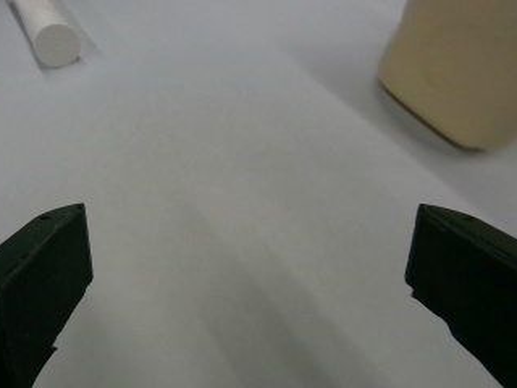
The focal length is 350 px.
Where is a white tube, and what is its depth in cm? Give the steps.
Location: (54, 36)
Edge pixels: (30, 37), (65, 22)
Size in pixels = sqrt((65 - 30)^2 + (37 - 22)^2) = 38 px
Real size ≈ 2.2 cm
Distance = focal length * real size / size in pixels = 350 * 2.2 / 38 = 20.3 cm
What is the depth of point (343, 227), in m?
0.16
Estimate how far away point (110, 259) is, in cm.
15.0
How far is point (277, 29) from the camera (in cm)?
24.0
